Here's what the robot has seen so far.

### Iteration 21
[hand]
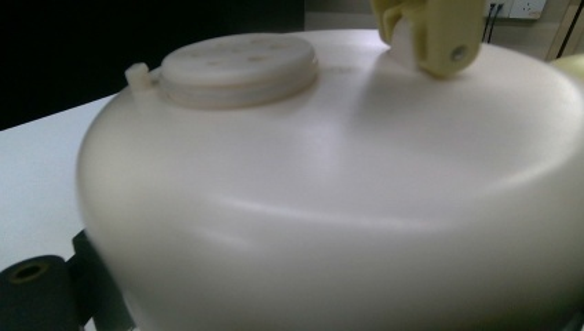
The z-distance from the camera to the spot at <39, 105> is sixty-nine centimetres.
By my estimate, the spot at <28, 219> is nineteen centimetres from the camera.
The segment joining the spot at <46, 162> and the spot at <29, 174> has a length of two centimetres.
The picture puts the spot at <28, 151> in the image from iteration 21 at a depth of twenty-seven centimetres.
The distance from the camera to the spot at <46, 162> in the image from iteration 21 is twenty-five centimetres.

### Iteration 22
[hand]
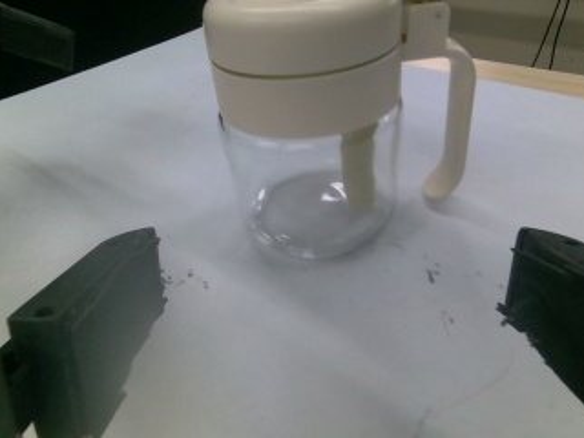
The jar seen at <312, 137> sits fifteen centimetres from the camera.
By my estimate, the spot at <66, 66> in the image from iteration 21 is seventy centimetres from the camera.
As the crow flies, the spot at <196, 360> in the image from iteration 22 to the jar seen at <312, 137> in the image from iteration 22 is ten centimetres.
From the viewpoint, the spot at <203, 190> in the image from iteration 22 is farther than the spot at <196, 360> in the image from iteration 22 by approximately nine centimetres.
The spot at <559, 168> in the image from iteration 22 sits twenty-three centimetres from the camera.
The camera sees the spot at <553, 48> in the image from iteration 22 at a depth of one hundred twenty centimetres.
